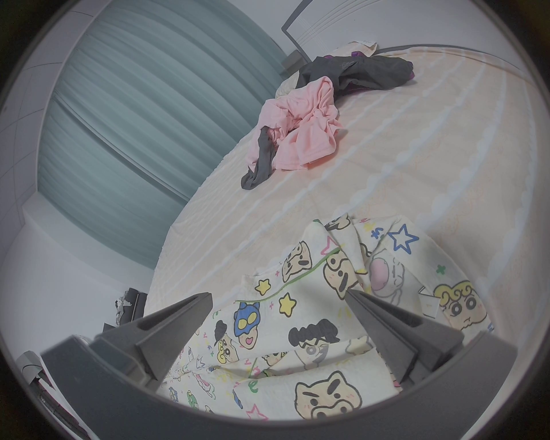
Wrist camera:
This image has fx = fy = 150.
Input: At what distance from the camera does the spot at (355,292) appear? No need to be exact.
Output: Approximately 8 cm
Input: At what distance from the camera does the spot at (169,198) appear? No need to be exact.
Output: Approximately 143 cm
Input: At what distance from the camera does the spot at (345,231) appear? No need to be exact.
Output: Approximately 13 cm
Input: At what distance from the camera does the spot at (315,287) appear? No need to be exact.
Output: Approximately 13 cm
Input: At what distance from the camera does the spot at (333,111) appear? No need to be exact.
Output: Approximately 29 cm
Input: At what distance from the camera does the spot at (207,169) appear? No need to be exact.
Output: Approximately 139 cm
